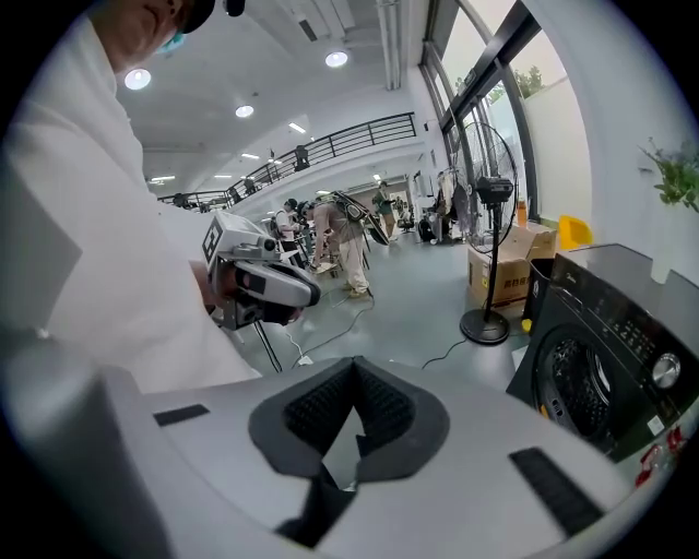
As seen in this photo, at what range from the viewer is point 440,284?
1.866 m

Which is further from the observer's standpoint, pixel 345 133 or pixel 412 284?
pixel 345 133

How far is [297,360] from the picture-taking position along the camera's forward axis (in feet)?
4.412

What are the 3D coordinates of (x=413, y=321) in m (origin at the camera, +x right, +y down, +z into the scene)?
(0.561, 0.382, 1.448)

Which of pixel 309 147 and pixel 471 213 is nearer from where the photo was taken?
pixel 471 213

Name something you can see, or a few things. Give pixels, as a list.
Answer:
- washer [595, 361]

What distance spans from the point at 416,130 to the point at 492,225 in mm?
3538

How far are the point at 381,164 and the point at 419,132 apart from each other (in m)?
1.394

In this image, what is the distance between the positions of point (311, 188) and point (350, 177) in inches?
47.44

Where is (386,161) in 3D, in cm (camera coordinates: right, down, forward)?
(96.5, -338.1, 408.6)

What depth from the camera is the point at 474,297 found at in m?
1.468

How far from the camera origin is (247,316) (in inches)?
8.96

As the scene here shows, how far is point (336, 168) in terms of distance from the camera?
4351 mm

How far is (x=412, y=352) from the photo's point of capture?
1.152 meters

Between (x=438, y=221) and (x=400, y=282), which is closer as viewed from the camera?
(x=400, y=282)

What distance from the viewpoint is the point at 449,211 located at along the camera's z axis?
287.7 cm

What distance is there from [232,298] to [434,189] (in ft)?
15.832

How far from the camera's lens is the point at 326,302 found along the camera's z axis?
7.105 feet
